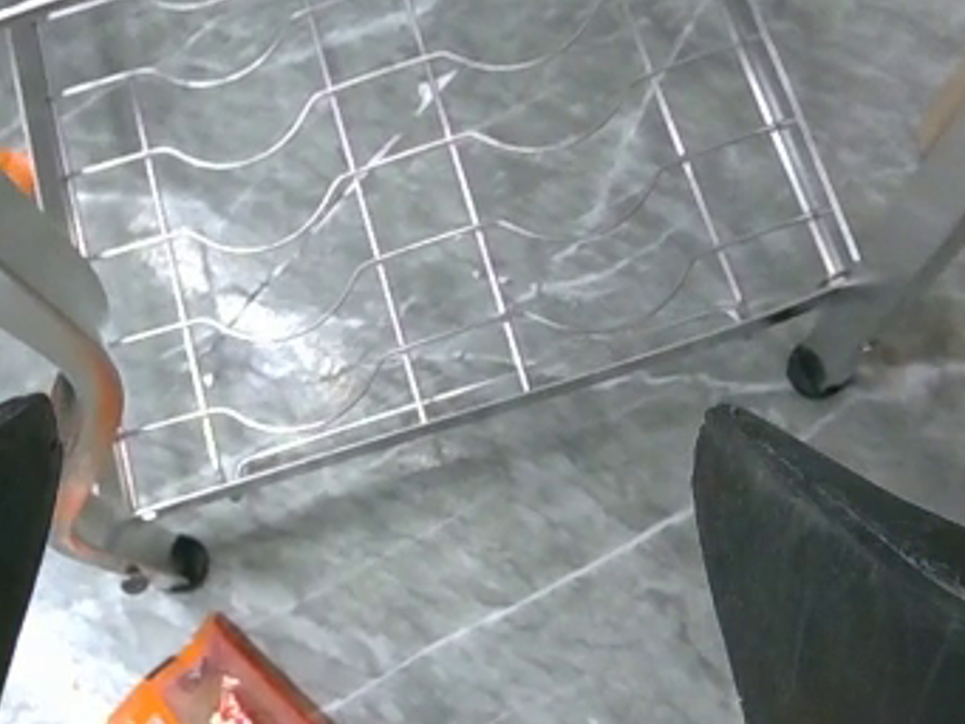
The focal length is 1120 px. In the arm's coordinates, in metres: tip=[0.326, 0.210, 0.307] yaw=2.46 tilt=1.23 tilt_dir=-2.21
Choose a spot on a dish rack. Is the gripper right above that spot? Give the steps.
Dish rack: at (420, 139)
Spot straight below the gripper: (490, 606)
Gap right in the picture ≈ -0.026 m
Gap up in the picture ≈ 0.199 m
Picture right, in the arm's axes = (cos(yaw), sin(yaw)) = (cos(2.46), sin(2.46)) = (-0.777, 0.630)
Picture up, in the arm's axes = (-sin(yaw), cos(yaw)) = (-0.630, -0.777)
Move = gap right · picture right + gap up · picture up = -0.026 · (-0.777, 0.630) + 0.199 · (-0.630, -0.777) = (-0.105, -0.171) m
New position = tip + move = (0.326, 0.210) + (-0.105, -0.171) = (0.221, 0.039) m
Length of the move = √((-0.105)² + (-0.171)²) = 0.201 m
Lined up (within 0.02 m)? 0.201 ≥ 0.02, so no
